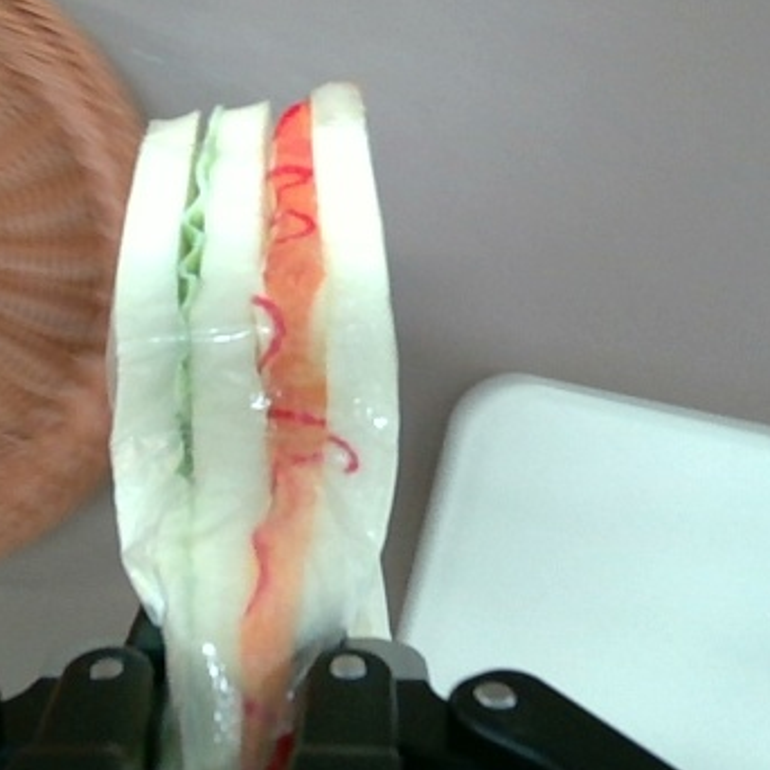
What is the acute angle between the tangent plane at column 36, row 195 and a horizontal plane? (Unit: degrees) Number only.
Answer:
0
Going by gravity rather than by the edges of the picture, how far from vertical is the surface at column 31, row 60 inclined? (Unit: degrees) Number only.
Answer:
29
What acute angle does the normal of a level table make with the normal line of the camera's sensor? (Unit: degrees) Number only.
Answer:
14
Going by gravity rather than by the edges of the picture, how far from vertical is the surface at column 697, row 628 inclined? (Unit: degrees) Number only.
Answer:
89
